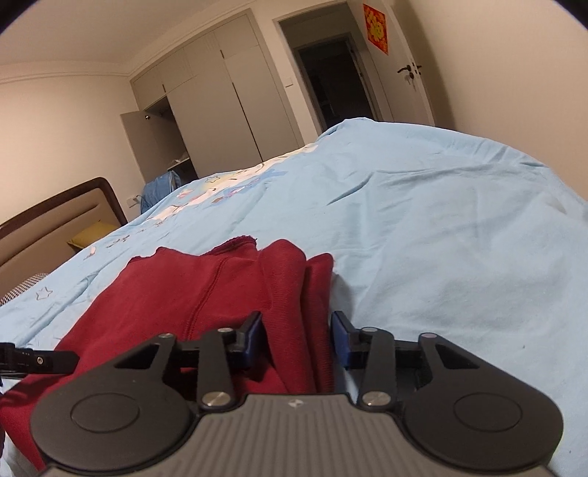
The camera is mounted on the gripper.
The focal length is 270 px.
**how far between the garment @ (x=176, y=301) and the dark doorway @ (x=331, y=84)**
4341 millimetres.

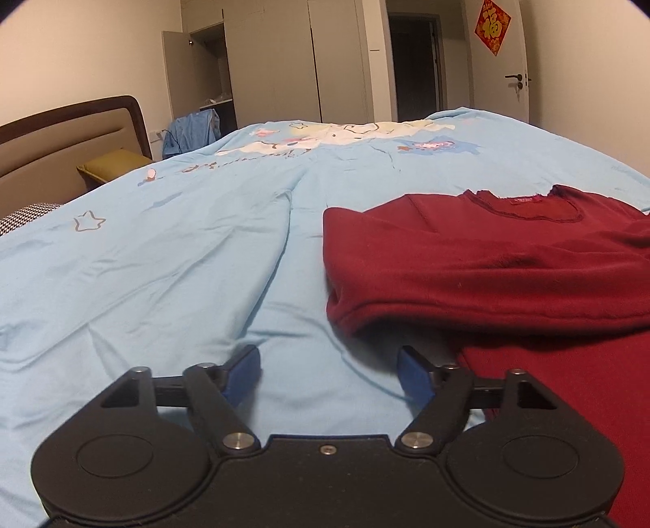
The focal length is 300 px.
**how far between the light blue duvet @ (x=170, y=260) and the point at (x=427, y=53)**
4506 millimetres.

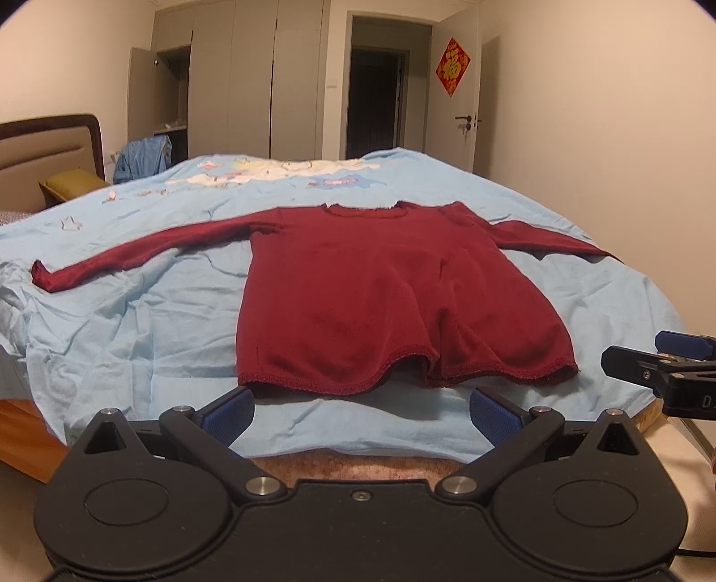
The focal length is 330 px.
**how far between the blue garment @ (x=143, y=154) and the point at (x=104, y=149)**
371 millimetres.

